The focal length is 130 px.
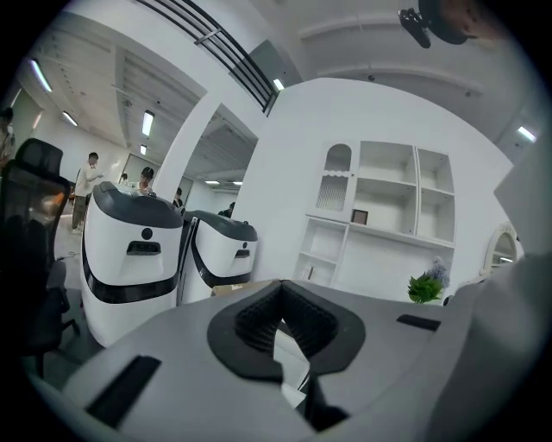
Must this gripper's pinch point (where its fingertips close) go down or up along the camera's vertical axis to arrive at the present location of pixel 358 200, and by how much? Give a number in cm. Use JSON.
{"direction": "up", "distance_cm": 20.1}

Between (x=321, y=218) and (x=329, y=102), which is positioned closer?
(x=321, y=218)

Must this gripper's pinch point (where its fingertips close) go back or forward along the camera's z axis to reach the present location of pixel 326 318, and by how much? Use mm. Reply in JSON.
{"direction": "back", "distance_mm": 47}

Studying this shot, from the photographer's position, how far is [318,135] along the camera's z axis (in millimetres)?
1244

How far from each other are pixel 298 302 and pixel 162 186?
1.500m

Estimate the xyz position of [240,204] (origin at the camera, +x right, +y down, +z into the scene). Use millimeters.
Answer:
(-476, -197, 1665)

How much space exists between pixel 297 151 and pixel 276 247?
106.3 centimetres

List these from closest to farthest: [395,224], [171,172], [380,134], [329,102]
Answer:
[395,224] → [380,134] → [171,172] → [329,102]

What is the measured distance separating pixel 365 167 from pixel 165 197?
73.84 inches

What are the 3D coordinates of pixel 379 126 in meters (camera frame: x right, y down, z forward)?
(0.987, -0.886, 0.886)

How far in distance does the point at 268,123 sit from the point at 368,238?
82.16 inches

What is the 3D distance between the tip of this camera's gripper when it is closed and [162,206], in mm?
723

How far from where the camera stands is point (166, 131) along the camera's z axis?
209.5 centimetres

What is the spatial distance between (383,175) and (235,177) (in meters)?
4.421

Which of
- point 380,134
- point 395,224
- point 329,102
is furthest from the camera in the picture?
point 329,102

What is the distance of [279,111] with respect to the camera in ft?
5.739

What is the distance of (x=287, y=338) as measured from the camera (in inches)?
18.88

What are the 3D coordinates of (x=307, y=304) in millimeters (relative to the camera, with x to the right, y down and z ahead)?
(21, 58, 78)

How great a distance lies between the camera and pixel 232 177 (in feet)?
14.739

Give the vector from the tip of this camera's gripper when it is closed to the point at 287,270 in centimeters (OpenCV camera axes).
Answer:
(9.1, 40.6, 100.2)

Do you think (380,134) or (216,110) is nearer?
(380,134)

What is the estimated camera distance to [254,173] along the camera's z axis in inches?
65.05

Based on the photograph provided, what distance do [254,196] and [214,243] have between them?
851 mm

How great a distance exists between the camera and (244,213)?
1575 millimetres

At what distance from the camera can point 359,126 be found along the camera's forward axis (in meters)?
1.005

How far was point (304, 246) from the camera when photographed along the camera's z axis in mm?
909

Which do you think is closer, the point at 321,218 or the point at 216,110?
the point at 321,218
